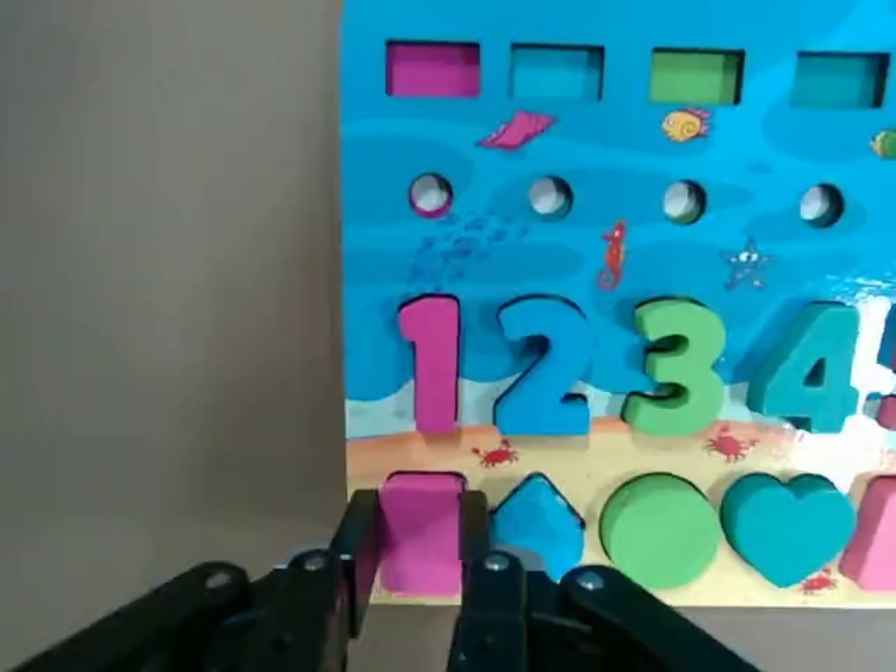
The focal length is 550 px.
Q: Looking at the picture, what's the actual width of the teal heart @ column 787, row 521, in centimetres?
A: about 4 cm
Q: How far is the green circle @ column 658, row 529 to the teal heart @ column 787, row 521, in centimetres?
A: about 4 cm
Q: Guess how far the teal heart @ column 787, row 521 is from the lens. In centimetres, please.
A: about 16 cm
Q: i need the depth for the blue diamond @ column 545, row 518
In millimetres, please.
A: about 158 mm
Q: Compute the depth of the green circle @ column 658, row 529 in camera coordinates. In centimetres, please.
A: about 16 cm
